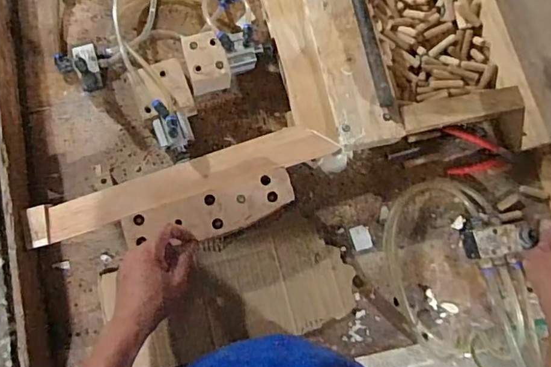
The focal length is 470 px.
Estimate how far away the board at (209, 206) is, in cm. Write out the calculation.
Edges: (126, 245), (291, 184)
True span ≈ 25.4 cm
Span in pixels = √((291 - 126)² + (245 - 184)²) = 176 px
Distance from the camera = focal length · true span / span in pixels = 470 · 25.4 / 176 = 67.8 cm
